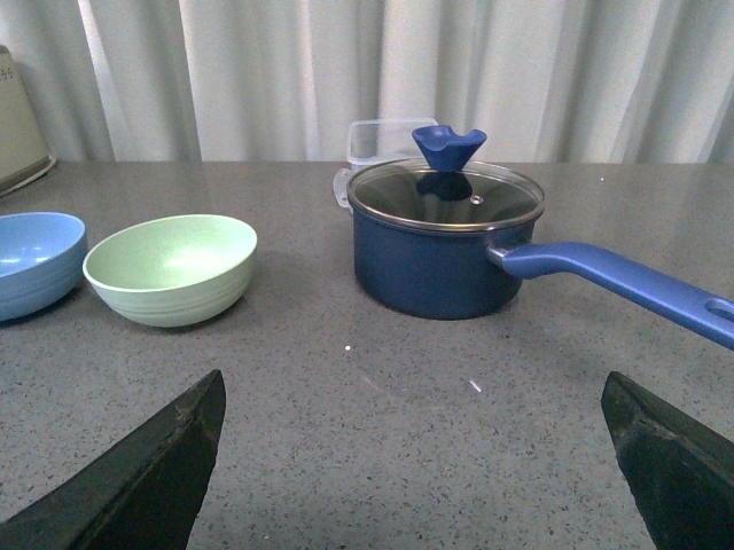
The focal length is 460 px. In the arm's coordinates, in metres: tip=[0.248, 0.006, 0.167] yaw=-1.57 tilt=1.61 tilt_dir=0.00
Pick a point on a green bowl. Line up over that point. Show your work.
Green bowl: pixel (173, 267)
Where the gripper would land: below the image
Gap right in the image: about -0.197 m
Gap up in the image: about 0.313 m
Image right, in the arm's axes = (cos(yaw), sin(yaw)) = (cos(-1.57), sin(-1.57)) = (0.001, -1.000)
Image up, in the arm's axes = (-sin(yaw), cos(yaw)) = (1.000, 0.001)
Move = gap right * image right + gap up * image up = -0.197 * (0.001, -1.000) + 0.313 * (1.000, 0.001) = (0.313, 0.197) m
Goal = tip + move = (0.248, 0.006) + (0.313, 0.197) = (0.561, 0.203) m
Length of the move = sqrt(0.313^2 + 0.197^2) = 0.370 m
Already lined up (within 0.02 m)? 0.370 >= 0.02, so no
